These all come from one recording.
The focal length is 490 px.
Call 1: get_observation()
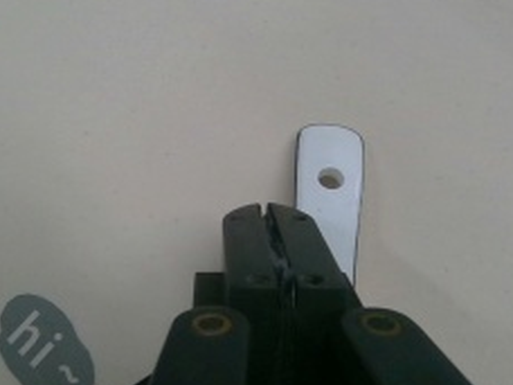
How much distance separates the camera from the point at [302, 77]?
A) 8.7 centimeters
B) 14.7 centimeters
B) 14.7 centimeters

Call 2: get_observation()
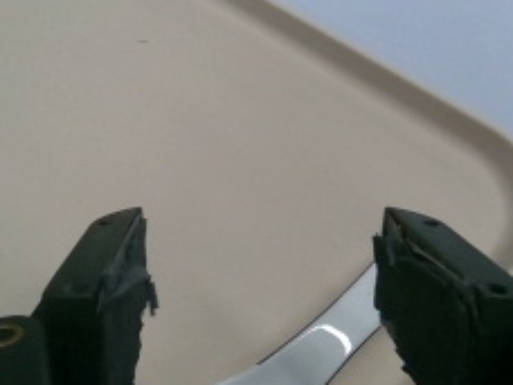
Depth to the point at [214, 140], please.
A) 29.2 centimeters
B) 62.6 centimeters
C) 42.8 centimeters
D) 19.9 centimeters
D) 19.9 centimeters

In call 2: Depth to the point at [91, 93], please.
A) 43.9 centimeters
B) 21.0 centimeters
B) 21.0 centimeters

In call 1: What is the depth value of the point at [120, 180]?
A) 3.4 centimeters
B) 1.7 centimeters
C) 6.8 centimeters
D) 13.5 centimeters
D) 13.5 centimeters

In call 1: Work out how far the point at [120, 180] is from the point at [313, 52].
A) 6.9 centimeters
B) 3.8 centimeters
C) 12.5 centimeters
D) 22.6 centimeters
A) 6.9 centimeters

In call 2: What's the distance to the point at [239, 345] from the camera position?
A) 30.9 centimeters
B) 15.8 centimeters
B) 15.8 centimeters

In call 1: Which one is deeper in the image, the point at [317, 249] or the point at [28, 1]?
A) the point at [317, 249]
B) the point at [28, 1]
B) the point at [28, 1]

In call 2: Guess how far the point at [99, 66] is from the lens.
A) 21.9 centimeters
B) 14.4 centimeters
A) 21.9 centimeters

